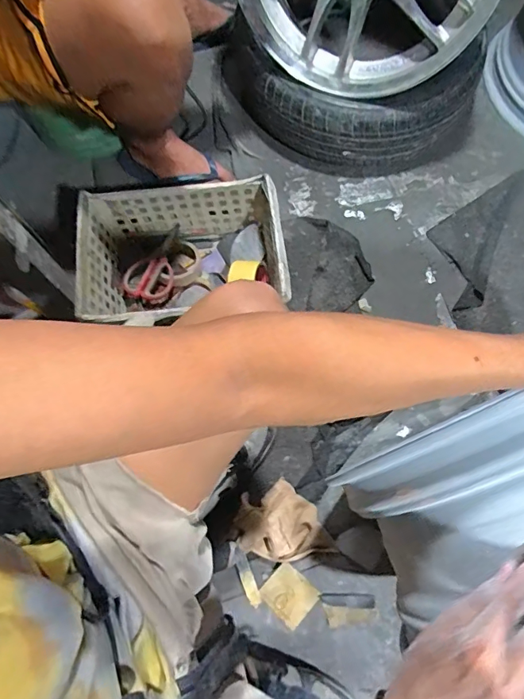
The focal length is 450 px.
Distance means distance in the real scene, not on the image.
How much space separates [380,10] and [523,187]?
1.469 feet

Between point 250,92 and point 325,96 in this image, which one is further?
point 250,92

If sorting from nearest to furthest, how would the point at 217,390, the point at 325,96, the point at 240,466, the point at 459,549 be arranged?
the point at 217,390 → the point at 459,549 → the point at 240,466 → the point at 325,96

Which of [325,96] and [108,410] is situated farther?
[325,96]

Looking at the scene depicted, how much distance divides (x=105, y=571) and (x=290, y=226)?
0.687 m

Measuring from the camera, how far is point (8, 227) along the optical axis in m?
0.610

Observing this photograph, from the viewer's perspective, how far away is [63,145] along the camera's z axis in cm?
102.3

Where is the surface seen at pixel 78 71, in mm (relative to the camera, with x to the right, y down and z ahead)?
(-228, -360, 609)

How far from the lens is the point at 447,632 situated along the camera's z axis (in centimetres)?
34.4

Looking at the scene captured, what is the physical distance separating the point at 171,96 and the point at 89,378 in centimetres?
55.8

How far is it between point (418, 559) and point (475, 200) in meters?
0.751

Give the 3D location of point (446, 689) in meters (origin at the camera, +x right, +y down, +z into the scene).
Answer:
(0.137, 0.246, 0.318)

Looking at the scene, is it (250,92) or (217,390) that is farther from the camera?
(250,92)

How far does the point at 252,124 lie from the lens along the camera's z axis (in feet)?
3.170

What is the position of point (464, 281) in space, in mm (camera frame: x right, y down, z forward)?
(406, -135, 845)

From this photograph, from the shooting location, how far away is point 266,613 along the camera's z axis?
71.5cm

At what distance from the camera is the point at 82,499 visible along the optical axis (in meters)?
0.439

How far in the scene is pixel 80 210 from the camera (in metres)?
0.770

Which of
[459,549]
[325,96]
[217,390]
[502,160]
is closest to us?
[217,390]

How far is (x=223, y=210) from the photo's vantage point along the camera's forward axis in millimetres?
855

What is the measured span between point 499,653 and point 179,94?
0.720 meters

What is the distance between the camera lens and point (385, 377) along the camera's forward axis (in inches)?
10.98

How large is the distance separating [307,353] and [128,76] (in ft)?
1.689
